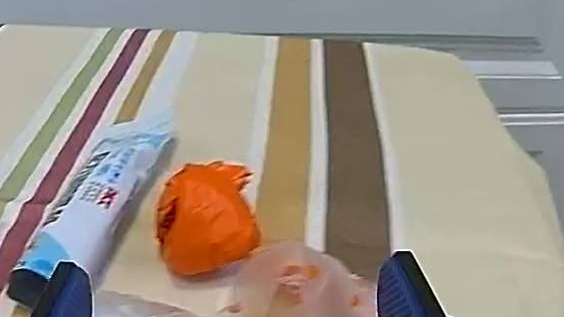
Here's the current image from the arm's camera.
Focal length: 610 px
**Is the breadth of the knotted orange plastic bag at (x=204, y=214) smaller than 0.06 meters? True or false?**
true

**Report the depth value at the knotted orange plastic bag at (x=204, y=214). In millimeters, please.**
~222 millimeters

